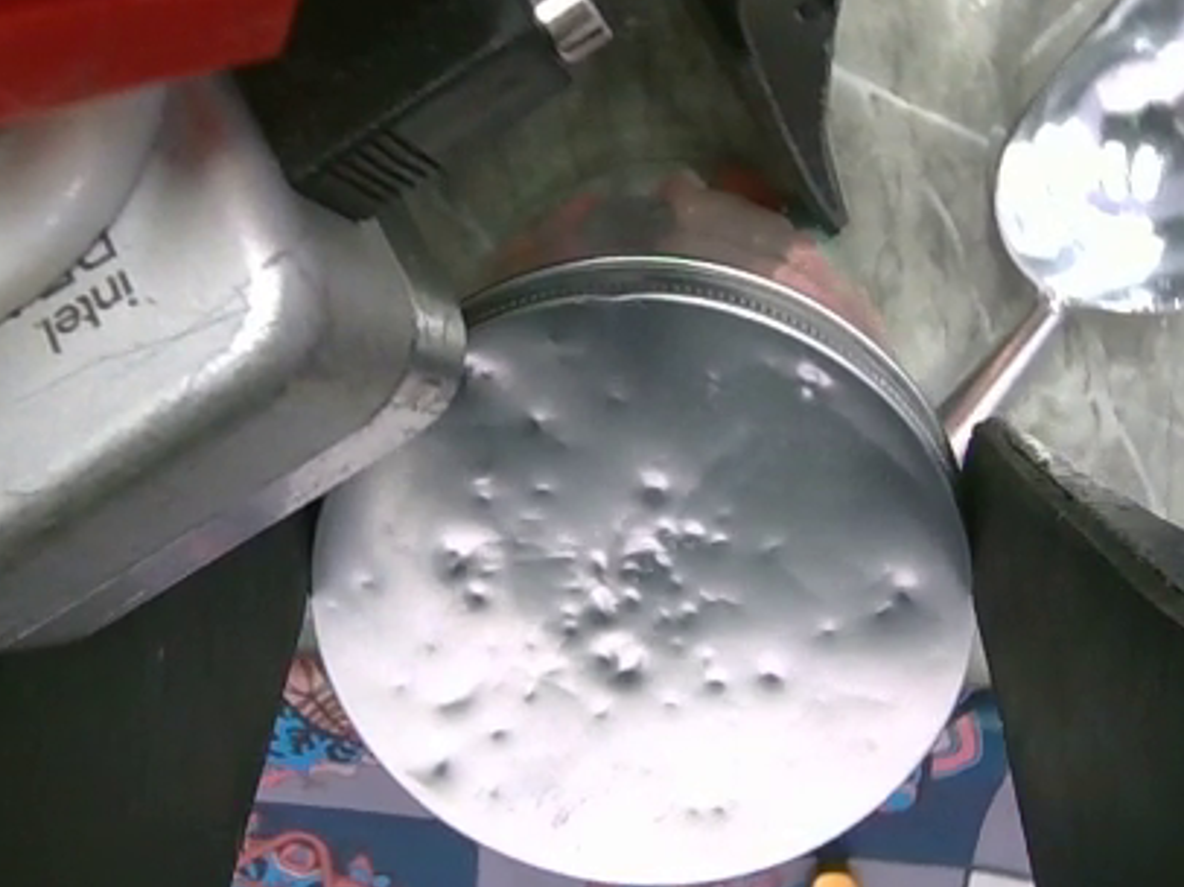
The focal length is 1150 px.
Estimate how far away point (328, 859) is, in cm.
26.9
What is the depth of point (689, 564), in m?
0.140
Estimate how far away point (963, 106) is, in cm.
22.6
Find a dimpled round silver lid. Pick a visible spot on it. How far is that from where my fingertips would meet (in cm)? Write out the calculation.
Where the fingertips would meet: pixel (634, 446), depth ≈ 14.9 cm
Dimpled round silver lid: pixel (654, 649), depth ≈ 14.3 cm
Ahead = object depth - fingertip depth = 14.3 - 14.9 = -0.6 cm
Right of the fingertips ≈ 0.3 cm
Down from the fingertips ≈ 2.4 cm
Distance = sqrt(ahead^2 + right^2 + down^2) = sqrt((-0.6)^2 + 0.3^2 + 2.4^2) = 2.5 cm
